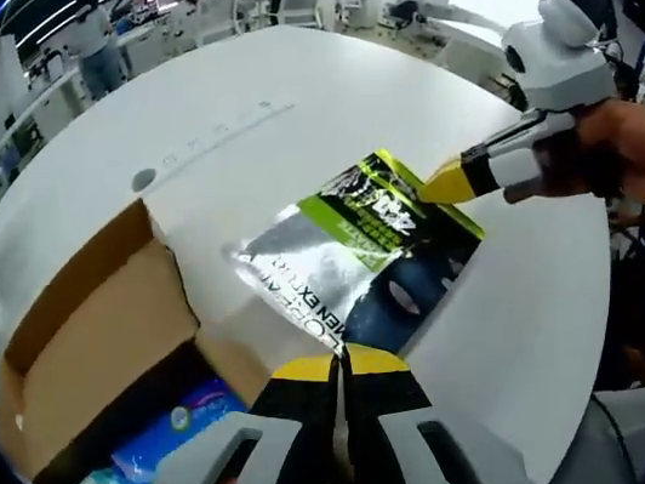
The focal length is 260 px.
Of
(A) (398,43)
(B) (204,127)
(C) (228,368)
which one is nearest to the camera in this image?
(C) (228,368)

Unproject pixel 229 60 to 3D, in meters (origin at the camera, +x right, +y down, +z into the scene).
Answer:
(-0.234, -0.445, 0.489)

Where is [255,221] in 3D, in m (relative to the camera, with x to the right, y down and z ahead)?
(-0.063, -0.019, 0.237)

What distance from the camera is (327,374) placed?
3.34 inches

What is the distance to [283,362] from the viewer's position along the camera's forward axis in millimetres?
173

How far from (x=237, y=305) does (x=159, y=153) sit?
258 millimetres

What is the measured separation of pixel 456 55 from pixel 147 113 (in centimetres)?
217.4

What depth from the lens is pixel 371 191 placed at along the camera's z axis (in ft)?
0.63

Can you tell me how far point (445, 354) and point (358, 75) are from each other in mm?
479

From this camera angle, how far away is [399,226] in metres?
0.18

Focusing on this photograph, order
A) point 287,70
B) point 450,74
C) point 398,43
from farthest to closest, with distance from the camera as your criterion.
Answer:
point 398,43 > point 450,74 > point 287,70

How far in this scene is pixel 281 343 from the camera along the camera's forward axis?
0.593 feet

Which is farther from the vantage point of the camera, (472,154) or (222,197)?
(222,197)

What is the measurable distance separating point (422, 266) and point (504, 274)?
0.414 feet

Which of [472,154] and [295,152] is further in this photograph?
[295,152]

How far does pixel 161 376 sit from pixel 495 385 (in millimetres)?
239

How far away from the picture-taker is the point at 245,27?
7.782ft

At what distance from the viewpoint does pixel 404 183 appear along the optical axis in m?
0.20

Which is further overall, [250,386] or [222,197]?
[222,197]

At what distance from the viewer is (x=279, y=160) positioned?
281 millimetres

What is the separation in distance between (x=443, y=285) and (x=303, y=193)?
0.16 m

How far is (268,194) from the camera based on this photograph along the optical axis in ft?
0.83

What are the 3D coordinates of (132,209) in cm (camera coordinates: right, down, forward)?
(-17.1, -2.8, 18.4)
